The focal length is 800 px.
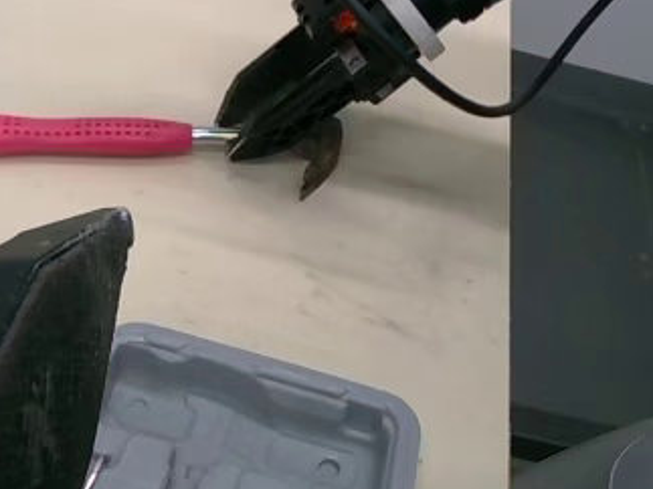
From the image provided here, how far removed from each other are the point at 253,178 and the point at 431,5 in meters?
0.12

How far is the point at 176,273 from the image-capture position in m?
0.34

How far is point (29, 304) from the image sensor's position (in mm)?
71

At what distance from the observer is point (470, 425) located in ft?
1.03

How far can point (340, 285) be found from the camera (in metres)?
0.35

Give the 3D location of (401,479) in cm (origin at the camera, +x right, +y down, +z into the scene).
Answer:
(2.5, 7.7, 27.3)

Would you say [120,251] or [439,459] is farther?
[439,459]

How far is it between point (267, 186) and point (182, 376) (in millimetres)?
122

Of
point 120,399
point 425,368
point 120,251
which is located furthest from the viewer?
point 425,368

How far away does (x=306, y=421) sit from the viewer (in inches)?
11.48

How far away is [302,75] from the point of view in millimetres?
365

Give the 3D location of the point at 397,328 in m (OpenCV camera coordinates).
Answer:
(0.030, 0.035, 0.341)

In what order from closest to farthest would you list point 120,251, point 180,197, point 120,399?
1. point 120,251
2. point 120,399
3. point 180,197

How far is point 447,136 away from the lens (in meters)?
0.44

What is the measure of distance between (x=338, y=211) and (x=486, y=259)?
0.07 metres

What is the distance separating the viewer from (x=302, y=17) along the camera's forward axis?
35.1 cm

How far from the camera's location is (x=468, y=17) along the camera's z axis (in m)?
0.36

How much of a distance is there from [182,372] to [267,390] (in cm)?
3.1

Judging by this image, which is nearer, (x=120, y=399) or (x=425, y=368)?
(x=120, y=399)

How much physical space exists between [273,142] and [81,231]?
1.001ft

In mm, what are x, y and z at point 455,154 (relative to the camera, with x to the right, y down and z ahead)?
(70, -49, 426)

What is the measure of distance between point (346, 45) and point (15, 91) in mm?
178
